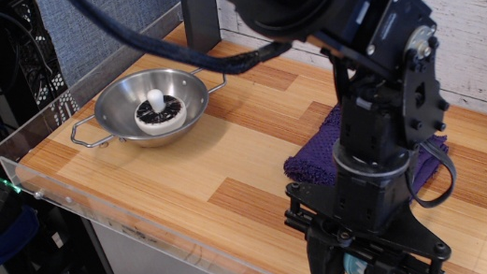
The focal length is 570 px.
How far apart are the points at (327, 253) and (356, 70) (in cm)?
11.1
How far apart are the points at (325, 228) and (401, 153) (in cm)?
7.1
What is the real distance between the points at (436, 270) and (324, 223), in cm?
6.9
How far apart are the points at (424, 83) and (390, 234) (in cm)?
9.0
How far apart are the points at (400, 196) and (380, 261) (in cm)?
3.8
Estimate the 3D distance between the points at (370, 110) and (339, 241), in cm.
9.7
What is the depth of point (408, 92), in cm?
25.0
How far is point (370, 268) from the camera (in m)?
0.316
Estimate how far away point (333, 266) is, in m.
0.351
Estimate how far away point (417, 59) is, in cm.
24.4
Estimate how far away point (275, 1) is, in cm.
18.2
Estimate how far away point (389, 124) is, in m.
0.267
